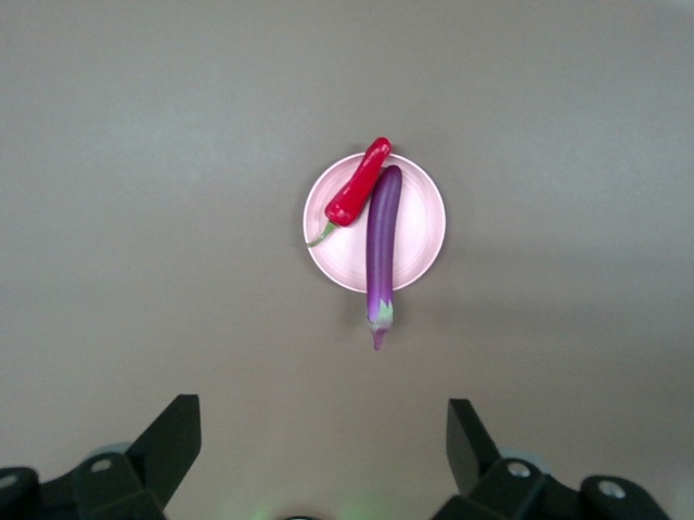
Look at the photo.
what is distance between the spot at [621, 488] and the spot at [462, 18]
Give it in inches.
Roughly 24.2 in
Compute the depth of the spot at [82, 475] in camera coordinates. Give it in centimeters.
Roughly 10.1 cm
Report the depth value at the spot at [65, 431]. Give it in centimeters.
Roughly 66.7 cm
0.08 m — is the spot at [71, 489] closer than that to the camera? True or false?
False
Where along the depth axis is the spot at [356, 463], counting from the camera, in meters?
Roughly 0.682 m
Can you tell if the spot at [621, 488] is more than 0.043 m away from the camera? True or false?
True
